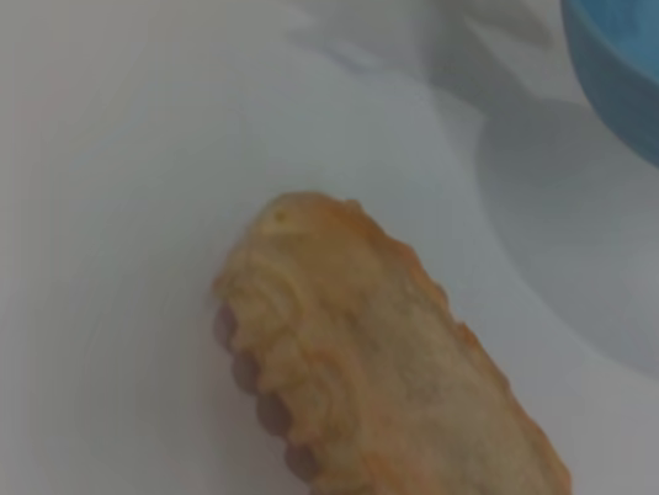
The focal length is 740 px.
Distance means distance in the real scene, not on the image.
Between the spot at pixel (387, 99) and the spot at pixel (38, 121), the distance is 5.4 in.
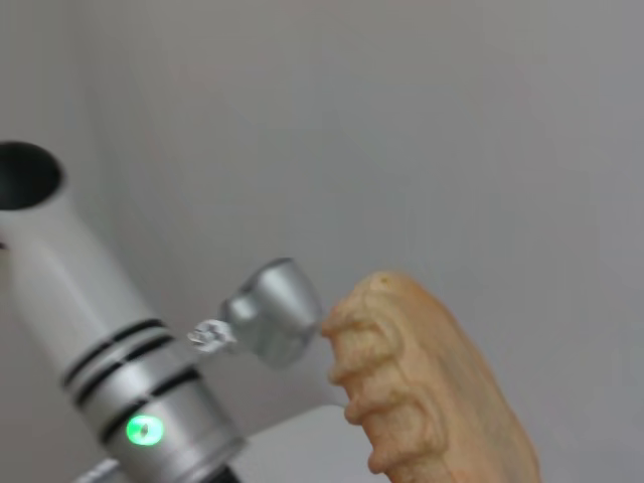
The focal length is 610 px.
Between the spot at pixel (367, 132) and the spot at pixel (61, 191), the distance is 14.5 in.
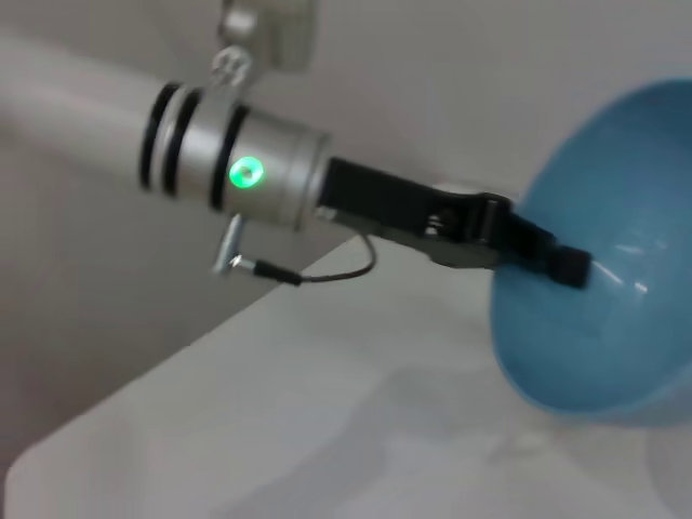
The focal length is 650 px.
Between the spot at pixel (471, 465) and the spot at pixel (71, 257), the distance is 32.3 in.
